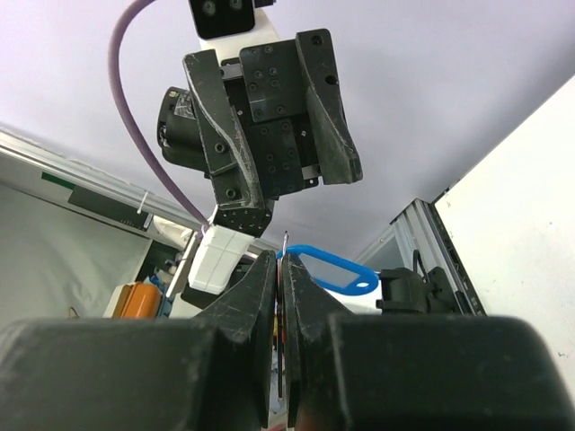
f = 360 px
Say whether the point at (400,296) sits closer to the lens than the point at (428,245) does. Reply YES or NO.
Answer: YES.
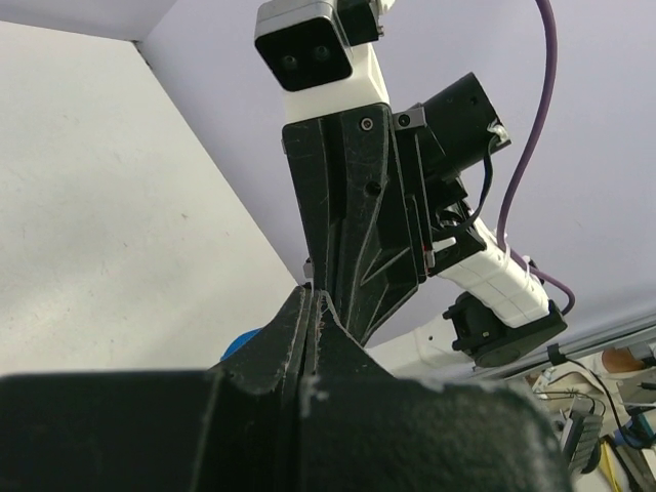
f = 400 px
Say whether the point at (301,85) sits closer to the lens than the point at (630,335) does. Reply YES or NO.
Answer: YES.
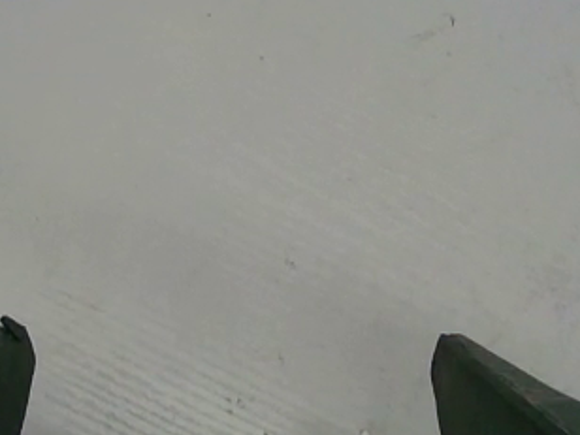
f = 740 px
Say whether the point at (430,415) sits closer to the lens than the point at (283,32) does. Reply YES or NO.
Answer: YES.
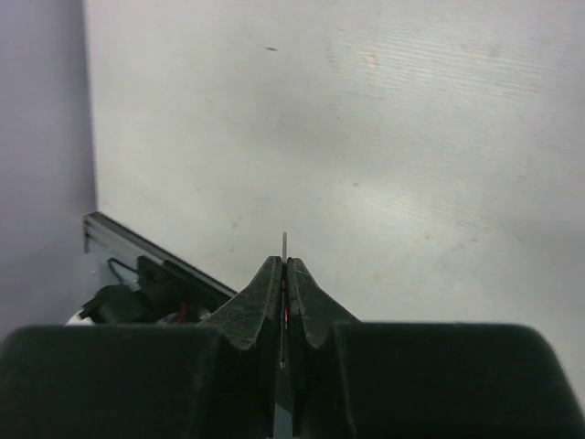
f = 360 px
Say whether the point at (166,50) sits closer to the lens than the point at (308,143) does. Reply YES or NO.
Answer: NO.
